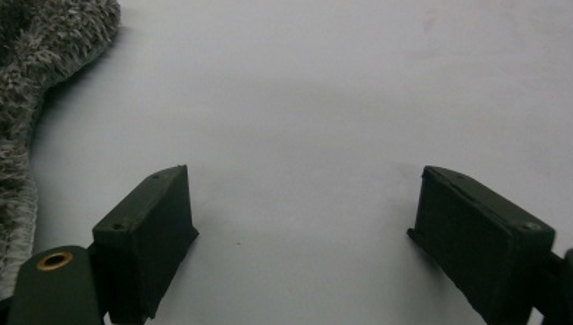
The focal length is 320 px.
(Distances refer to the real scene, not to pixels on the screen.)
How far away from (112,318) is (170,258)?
0.017 metres

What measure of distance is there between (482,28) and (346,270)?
137 mm

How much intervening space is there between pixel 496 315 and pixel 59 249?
0.088 metres

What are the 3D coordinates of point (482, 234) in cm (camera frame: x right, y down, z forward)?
(4.1, 1.5, 6.7)

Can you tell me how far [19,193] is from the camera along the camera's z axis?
0.307 ft

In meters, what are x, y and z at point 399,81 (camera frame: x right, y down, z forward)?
(0.049, -0.035, 0.139)

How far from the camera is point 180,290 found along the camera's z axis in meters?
0.096

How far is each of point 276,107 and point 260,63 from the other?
0.086 feet

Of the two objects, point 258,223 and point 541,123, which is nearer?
point 258,223

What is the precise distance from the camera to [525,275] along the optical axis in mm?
62

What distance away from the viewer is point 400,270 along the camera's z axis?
100 mm

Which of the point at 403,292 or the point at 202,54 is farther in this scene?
the point at 202,54

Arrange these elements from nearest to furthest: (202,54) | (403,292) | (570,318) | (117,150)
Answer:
(570,318)
(403,292)
(117,150)
(202,54)

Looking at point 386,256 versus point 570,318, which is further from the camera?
point 386,256

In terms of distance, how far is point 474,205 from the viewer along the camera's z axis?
2.75 inches

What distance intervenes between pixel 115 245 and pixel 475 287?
0.076 metres

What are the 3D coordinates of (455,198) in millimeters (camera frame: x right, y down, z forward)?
(40, 9, 76)

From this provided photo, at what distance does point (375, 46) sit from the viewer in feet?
0.491

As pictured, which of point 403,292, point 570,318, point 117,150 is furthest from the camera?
point 117,150

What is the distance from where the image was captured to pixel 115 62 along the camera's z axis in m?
0.143

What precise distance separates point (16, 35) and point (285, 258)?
13.1 cm

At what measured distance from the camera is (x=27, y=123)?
0.111m

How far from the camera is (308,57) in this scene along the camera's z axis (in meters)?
0.145
